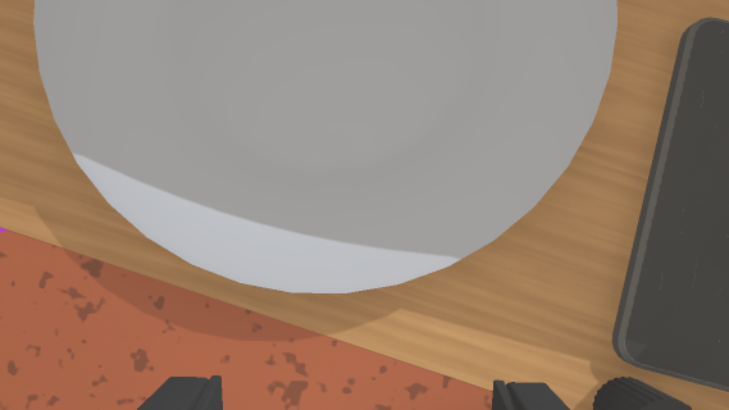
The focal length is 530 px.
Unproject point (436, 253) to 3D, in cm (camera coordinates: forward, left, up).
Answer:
(19.7, -2.7, -1.8)

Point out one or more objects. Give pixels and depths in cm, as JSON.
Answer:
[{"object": "plate", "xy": [324, 110], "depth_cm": 21.3}, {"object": "phone", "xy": [705, 221], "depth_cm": 20.5}]

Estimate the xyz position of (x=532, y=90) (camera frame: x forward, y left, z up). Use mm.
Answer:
(206, -65, 45)

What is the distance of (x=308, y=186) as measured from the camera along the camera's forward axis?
208mm

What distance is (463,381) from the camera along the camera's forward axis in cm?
20.9

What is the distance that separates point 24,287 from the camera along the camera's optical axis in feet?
0.699

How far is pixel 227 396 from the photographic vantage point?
0.209 m

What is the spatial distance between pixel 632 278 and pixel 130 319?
199 millimetres

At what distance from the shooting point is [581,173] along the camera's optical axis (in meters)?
0.215

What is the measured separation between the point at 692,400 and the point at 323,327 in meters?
0.147

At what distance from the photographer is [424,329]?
211 mm

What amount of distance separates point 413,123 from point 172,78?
0.099 metres

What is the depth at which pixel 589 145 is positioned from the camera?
21.6 cm

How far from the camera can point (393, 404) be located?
209mm

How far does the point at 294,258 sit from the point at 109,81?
10.1 cm
